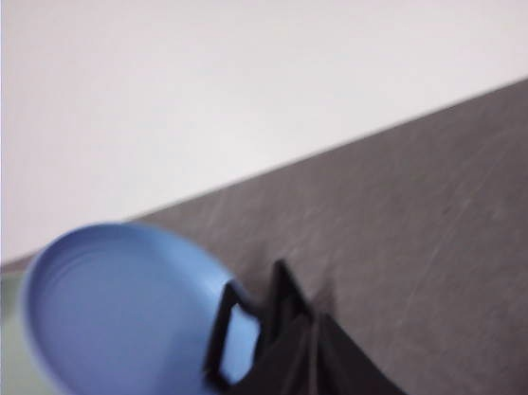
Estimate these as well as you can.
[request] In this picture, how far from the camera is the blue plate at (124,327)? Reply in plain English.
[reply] Seen from the camera, the blue plate at (124,327) lies at a depth of 13.6 inches.
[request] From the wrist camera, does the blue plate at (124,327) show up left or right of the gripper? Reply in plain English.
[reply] For alignment with the blue plate at (124,327), the direction of travel is left.
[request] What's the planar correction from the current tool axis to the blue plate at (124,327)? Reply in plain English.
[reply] Aligning the claw with the blue plate at (124,327) in the gripper frame takes 5.9 inches left and 5.1 inches down.
